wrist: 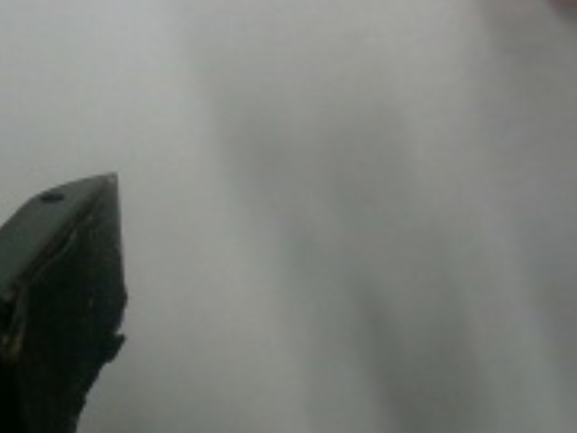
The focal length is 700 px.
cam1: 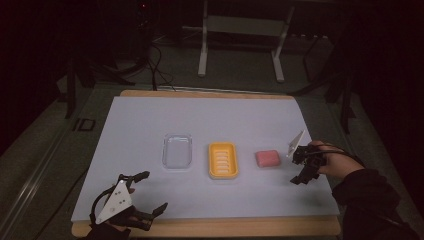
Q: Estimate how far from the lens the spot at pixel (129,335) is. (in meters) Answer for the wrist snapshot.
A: 0.167 m
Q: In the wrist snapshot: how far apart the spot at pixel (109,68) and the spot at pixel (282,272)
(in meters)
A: 0.060 m
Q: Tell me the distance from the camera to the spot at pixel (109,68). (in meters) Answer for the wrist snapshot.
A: 0.153 m
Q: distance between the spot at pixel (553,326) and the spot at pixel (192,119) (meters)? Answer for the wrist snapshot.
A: 0.096 m
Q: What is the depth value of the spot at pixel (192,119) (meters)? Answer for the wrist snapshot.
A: 0.155 m
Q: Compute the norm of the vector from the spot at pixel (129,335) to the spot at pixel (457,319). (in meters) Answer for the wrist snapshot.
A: 0.078 m
